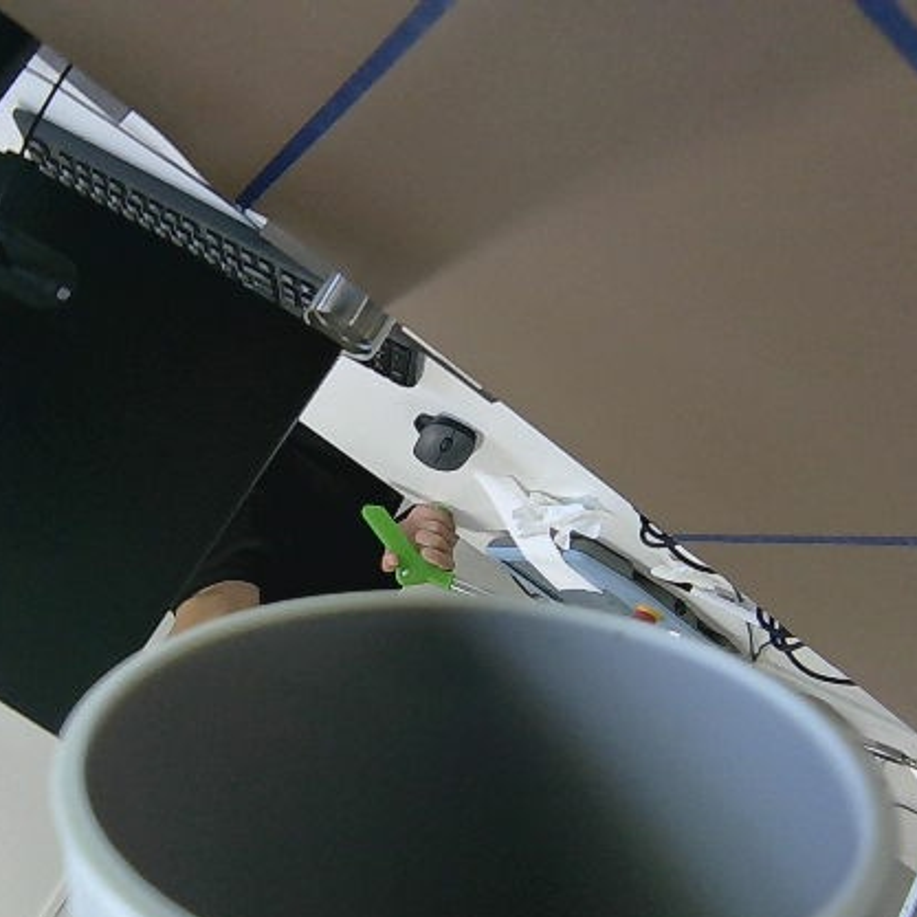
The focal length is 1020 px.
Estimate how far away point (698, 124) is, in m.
0.39
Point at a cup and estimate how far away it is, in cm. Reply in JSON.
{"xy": [368, 823], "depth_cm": 14.2}
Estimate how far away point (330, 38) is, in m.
0.46
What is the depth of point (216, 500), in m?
0.65
